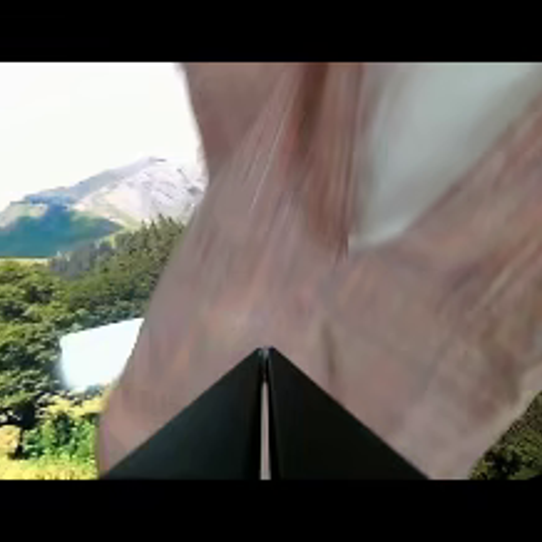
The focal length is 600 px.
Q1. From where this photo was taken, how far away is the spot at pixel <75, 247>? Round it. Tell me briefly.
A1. Close to 26 in.

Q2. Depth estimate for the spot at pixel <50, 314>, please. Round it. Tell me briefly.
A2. The spot at pixel <50, 314> sits about 24 in away.

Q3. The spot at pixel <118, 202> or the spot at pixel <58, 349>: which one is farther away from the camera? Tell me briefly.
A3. The spot at pixel <118, 202> is the farther one.

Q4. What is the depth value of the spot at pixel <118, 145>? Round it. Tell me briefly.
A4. The spot at pixel <118, 145> sits about 28 in away.

